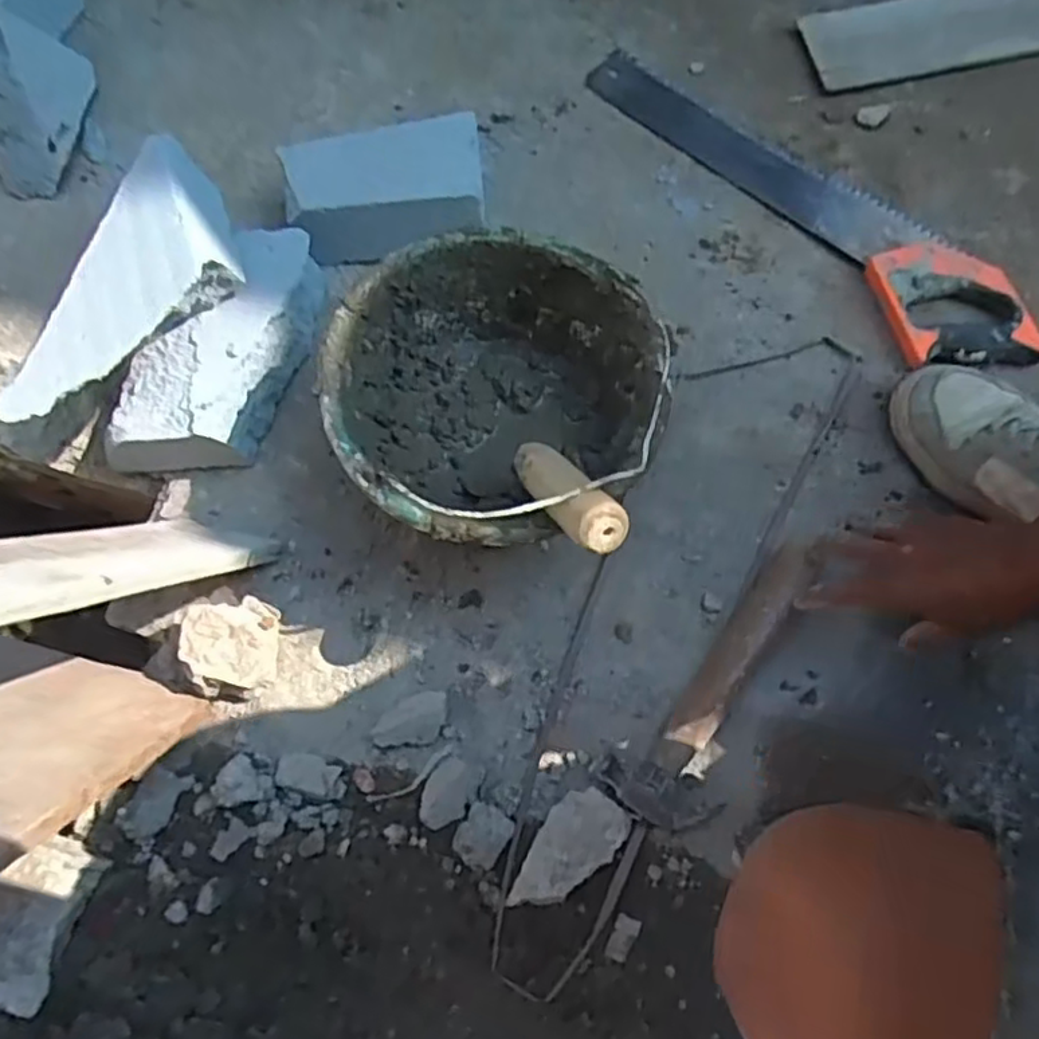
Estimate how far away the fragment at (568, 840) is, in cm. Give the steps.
Edges: (591, 787), (513, 907)
Physical span ≈ 10.9 cm
Apparent span = sqrt((591 - 513)^2 + (907 - 787)^2) = 143 px
Focal length ≈ 800 px
Distance = focal length * physical span / apparent span = 800 * 10.9 / 143 = 61.0 cm
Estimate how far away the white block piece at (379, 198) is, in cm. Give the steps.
Edges: (285, 208), (482, 172)
Physical span ≈ 19.7 cm
Apparent span = sqrt((482 - 285)^2 + (208 - 172)^2) = 200 px
Distance = focal length * physical span / apparent span = 800 * 19.7 / 200 = 78.8 cm
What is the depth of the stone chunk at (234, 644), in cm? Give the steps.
Edges: (176, 644), (279, 644)
Physical span ≈ 8.4 cm
Apparent span = 279 - 176 = 103 px
Distance = focal length * physical span / apparent span = 800 * 8.4 / 103 = 65.2 cm
